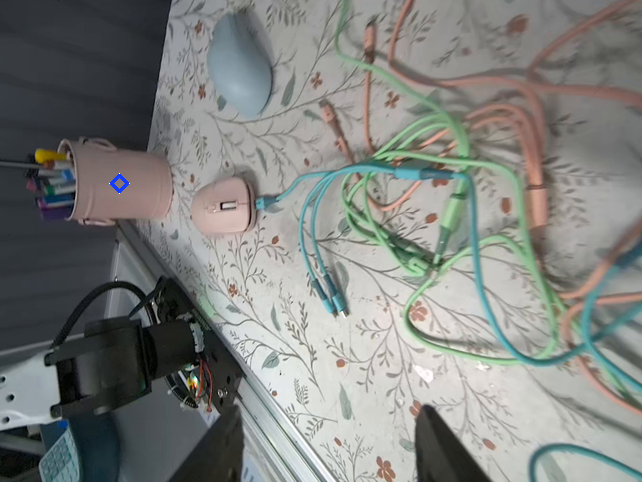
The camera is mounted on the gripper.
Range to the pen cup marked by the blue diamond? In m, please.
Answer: 0.423 m.
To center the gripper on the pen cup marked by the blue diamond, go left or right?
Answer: Left.
